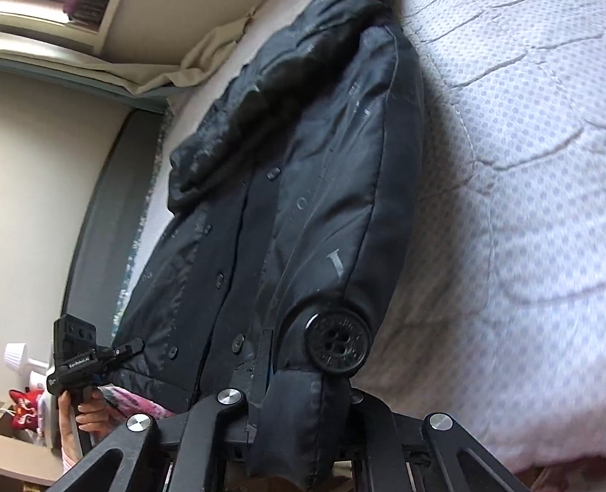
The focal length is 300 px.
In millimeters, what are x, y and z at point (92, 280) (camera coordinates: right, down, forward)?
(-785, 117, 899)

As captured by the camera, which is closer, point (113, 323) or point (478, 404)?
point (478, 404)

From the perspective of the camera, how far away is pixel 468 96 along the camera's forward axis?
145mm

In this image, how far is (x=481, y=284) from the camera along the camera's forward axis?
113mm

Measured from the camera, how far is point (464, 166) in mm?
138

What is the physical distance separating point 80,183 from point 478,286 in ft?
4.429

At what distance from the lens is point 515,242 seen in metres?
0.105

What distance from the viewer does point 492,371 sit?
95mm

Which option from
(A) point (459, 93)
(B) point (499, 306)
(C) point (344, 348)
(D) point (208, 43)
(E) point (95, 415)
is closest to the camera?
(C) point (344, 348)

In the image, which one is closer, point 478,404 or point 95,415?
point 478,404

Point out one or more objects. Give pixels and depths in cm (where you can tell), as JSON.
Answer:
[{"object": "large black button", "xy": [337, 331], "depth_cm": 8.3}, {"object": "bedside cabinet", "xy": [2, 455]}]

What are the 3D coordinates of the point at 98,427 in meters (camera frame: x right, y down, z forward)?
(-0.301, 0.265, 0.298)

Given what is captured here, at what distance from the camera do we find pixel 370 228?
102 mm

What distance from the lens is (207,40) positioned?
2.814 feet

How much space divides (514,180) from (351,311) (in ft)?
0.341

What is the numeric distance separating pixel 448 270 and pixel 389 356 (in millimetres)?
52

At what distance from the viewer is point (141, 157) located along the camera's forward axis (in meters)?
1.169

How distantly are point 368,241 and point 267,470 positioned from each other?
0.261 feet
